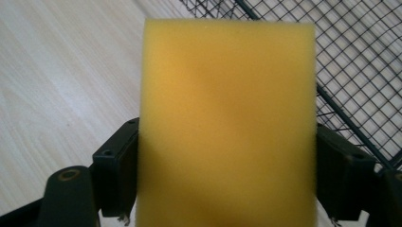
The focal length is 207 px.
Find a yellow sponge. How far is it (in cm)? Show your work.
Location: (227, 123)
Opposite edges: (140, 123), (316, 123)
Apparent size = 316 − 140 = 176 px
True size ≈ 6.5 cm
Distance from the camera = focal length × true size ÷ apparent size = 207 × 6.5 ÷ 176 = 7.6 cm
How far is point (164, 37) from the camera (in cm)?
7.3
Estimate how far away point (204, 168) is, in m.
0.072
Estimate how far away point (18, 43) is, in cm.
19.9
